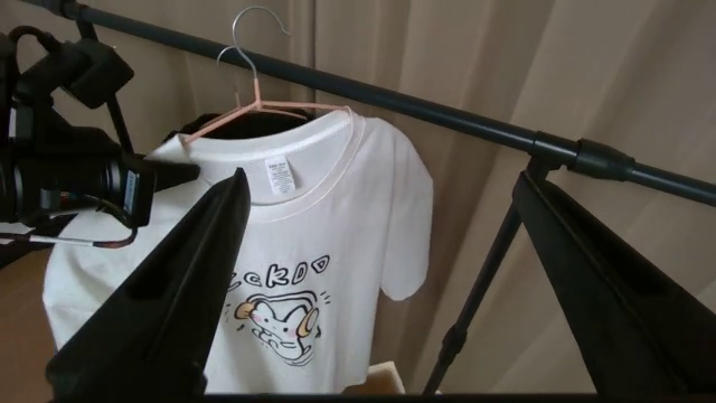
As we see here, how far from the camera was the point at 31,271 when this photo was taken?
1.527 m

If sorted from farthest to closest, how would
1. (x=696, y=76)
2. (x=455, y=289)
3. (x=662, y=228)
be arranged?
(x=455, y=289) > (x=662, y=228) > (x=696, y=76)

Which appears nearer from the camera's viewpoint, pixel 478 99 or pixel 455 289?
pixel 478 99

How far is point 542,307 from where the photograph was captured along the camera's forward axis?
84.8 centimetres

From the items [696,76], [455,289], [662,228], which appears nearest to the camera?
[696,76]

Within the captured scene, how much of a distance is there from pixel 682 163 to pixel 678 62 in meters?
0.154

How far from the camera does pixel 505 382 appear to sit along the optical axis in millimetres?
1074

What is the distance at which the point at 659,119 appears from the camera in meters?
0.504

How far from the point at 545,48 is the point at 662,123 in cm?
19.5

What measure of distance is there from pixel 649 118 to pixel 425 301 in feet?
2.252

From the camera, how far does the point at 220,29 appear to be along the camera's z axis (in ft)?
2.401

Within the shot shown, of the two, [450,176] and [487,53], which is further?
[450,176]

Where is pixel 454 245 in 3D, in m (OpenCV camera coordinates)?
(0.231, 0.102, 0.850)

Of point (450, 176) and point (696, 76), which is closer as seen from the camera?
point (696, 76)

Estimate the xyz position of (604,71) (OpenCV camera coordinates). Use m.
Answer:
(0.350, -0.186, 0.505)

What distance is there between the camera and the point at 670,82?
474 mm

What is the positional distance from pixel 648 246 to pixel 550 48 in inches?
15.64

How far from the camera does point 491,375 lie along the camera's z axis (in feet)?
3.599

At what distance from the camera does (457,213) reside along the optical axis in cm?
79.8

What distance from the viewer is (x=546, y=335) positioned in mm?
888

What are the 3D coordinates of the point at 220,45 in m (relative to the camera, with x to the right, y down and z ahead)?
(-0.196, -0.227, 0.517)

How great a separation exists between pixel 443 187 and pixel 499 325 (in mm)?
452

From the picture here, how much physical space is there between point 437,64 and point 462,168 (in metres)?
0.216
